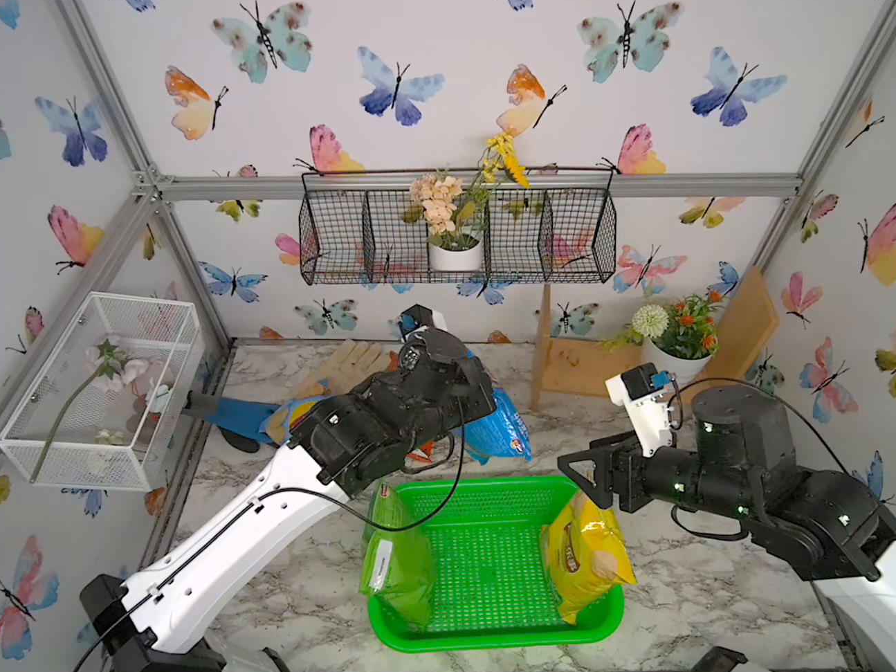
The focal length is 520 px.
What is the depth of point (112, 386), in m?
0.757
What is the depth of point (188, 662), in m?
0.419
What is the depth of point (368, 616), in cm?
76.4
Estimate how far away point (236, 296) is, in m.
1.170
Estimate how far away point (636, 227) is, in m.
1.049
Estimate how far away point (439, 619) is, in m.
0.842
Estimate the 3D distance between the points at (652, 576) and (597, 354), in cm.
44.4
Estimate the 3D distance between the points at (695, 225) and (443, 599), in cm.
85.9
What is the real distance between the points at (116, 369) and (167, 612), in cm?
49.7
